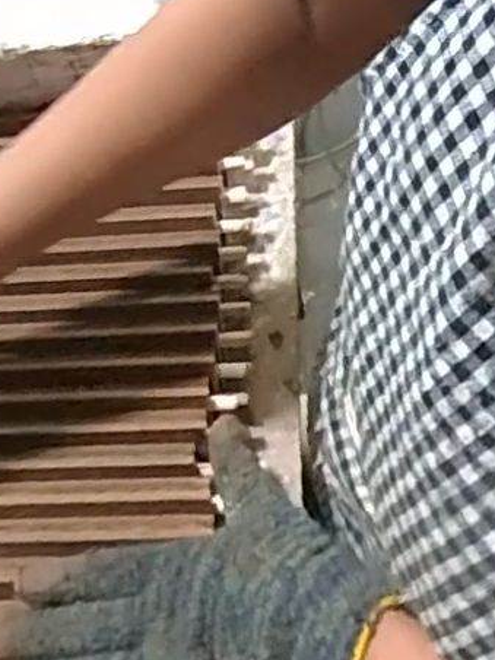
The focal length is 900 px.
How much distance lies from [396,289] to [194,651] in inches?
8.19

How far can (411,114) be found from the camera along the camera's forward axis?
27.5cm

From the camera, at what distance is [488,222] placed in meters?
0.238

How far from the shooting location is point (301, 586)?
1.375 feet

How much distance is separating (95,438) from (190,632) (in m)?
0.120

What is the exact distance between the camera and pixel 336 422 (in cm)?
44.1

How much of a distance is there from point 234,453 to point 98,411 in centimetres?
8.0

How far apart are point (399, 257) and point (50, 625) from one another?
0.265 m

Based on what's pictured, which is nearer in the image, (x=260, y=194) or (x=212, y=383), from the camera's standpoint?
(x=212, y=383)

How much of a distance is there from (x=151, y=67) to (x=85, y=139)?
46 mm

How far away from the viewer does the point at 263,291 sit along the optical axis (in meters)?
0.571

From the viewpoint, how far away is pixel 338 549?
0.433 m

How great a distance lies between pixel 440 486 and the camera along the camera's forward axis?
0.961 feet

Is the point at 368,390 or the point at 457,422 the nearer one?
the point at 457,422

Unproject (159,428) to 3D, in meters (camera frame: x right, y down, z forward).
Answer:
(-0.048, 0.052, 0.498)

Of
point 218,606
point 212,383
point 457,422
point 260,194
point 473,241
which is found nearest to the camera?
point 473,241

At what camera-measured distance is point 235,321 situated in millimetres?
528

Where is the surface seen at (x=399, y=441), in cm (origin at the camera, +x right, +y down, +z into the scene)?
(5.0, 3.6, 31.1)

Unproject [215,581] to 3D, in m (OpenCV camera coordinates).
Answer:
(-0.016, 0.113, 0.434)

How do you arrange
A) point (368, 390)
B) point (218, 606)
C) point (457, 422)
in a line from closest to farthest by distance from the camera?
point (457, 422)
point (368, 390)
point (218, 606)

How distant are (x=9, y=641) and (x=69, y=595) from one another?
0.036 metres

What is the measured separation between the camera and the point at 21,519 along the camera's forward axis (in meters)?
0.486
